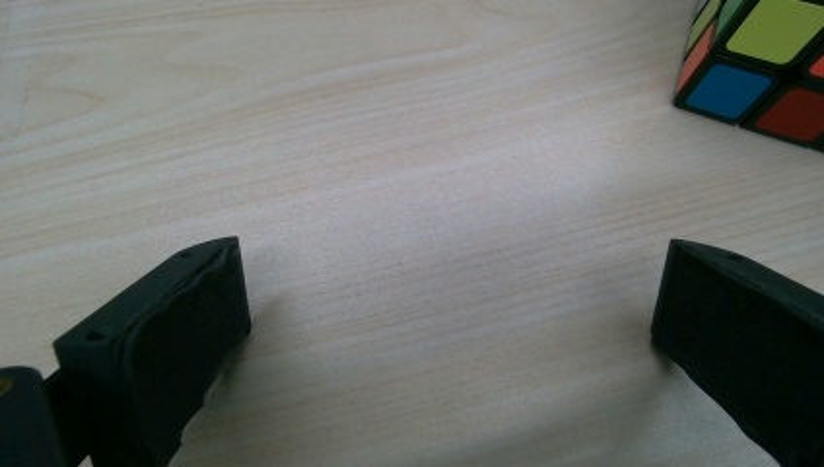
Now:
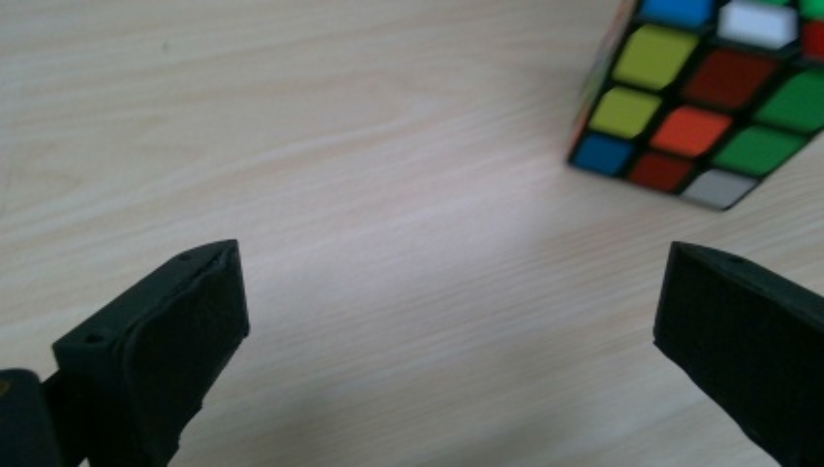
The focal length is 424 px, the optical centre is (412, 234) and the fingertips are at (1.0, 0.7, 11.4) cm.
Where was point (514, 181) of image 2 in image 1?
[608, 122]
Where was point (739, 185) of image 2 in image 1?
out of view
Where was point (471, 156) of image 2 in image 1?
[557, 90]
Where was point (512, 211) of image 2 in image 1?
[607, 156]
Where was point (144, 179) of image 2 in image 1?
[175, 101]
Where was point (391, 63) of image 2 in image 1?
out of view
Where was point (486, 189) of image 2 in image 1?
[576, 129]
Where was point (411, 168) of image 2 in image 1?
[484, 100]
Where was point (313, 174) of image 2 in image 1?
[369, 102]
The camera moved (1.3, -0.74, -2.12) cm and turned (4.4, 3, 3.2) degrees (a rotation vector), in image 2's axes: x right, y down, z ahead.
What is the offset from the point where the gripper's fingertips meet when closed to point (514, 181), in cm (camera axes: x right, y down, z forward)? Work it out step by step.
Same point in image 1: (608, 122)
Lens distortion: small
With the camera's turn undone = (608, 122) rotated by (-4.4, -3, -3.2) degrees = (573, 149)
Disparity in x = 573 - 514 = 59 px
Pixels from centre = 573 - 412 = 161 px
Depth = (focal length * move right - pixels from centre * move ahead) / disparity = (424 * 1.3 - 161 * (-2.12)) / 59 = (551.2 - (-341.32)) / 59 = 892.52 / 59 = 15.1 cm
Right of the camera = (x - centre x) * depth / focal length = (514 - 412) * 15.1 / 424 = 3.6 cm
Down from the camera = (y - centre y) * depth / focal length = (181 - 234) * 15.1 / 424 = -1.9 cm
Offset = (right, down, depth) - fingertips = (3.6, -1.9, 15.1) - (1.0, 0.7, 11.4) = (2.6, -2.6, 3.7) cm
Between the fingers? no
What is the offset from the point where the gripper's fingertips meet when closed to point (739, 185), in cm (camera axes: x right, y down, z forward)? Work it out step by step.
Same point in image 1: out of view, so can't triangulate
Estimated depth: about 13.1 cm
Right of the camera: about 10.3 cm
Down from the camera: about -1.5 cm
Offset = (right, down, depth) - fingertips = (10.3, -1.5, 13.1) - (1.0, 0.7, 11.4) = (9.3, -2.2, 1.7) cm
Between the fingers? no
